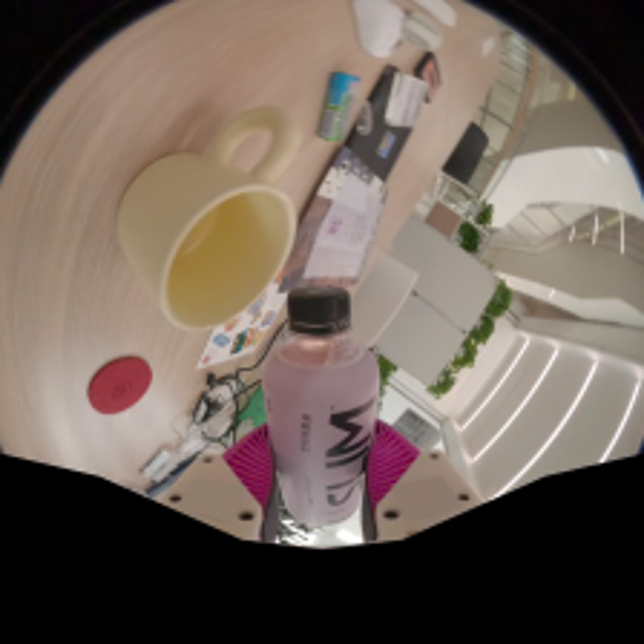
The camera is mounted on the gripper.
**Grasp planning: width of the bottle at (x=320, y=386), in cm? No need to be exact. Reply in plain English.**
The estimated width of the bottle at (x=320, y=386) is 5 cm.

